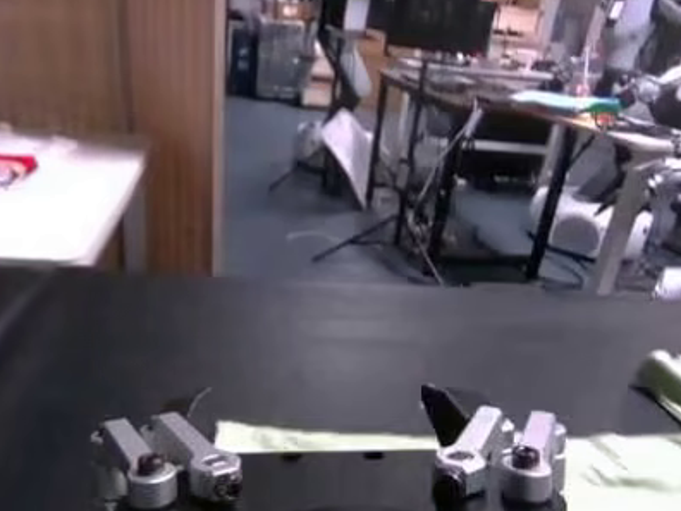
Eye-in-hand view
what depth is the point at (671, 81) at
Roughly 246 centimetres from the viewpoint.
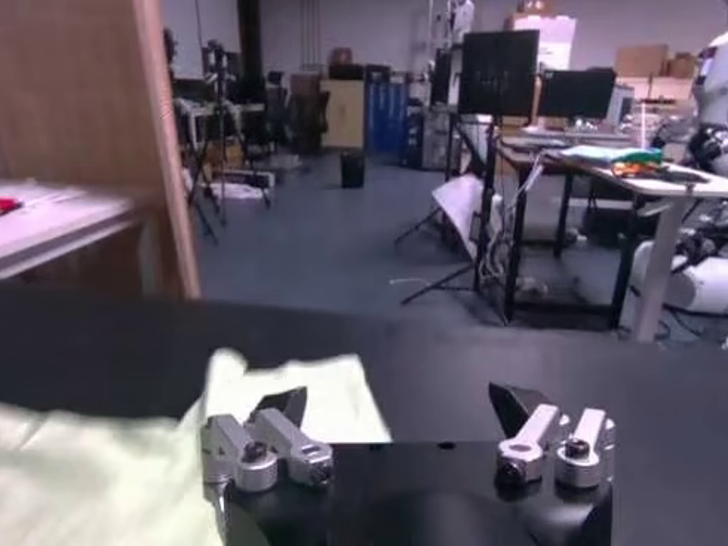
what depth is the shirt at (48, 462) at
Roughly 33 centimetres from the viewpoint.
